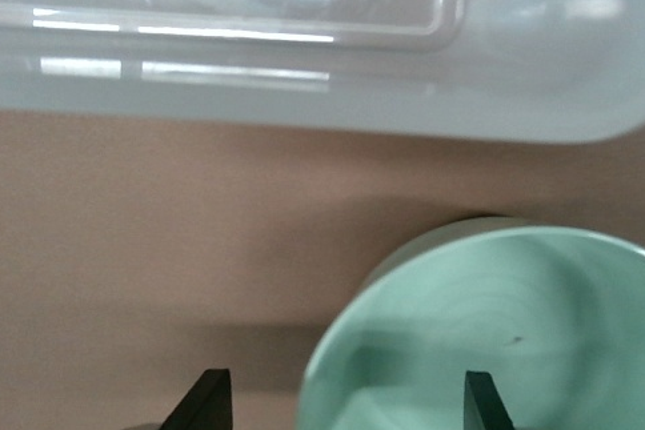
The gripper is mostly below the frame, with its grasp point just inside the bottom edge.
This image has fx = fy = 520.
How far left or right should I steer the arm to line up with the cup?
I'd say 8.8 centimetres to the right.
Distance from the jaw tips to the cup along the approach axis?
Approx. 1.2 centimetres.
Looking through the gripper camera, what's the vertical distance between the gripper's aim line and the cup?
A correction of 1.5 centimetres up.
